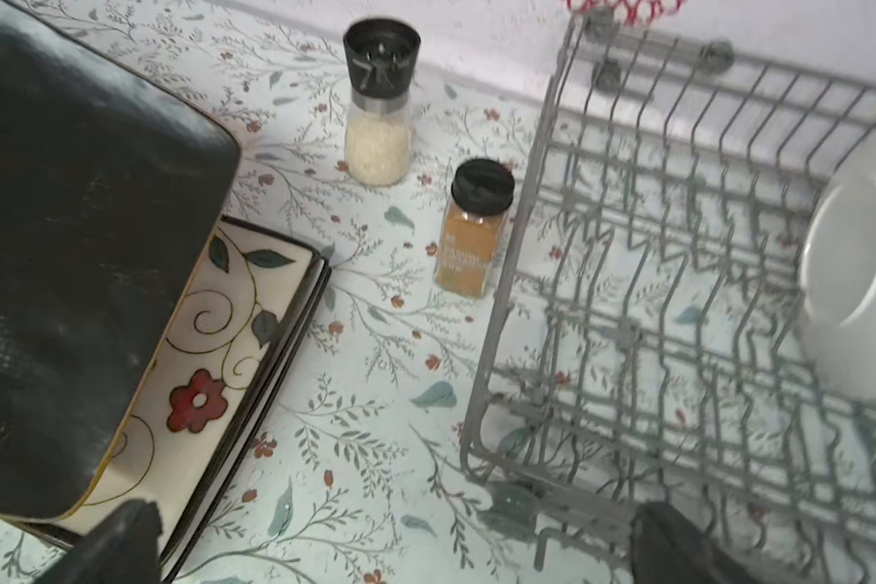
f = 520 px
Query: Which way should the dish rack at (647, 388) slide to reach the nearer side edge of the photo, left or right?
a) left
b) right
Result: b
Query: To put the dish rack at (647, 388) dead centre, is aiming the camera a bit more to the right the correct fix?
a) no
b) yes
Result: b
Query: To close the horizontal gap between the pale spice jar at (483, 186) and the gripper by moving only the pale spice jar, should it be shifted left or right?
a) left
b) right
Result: a
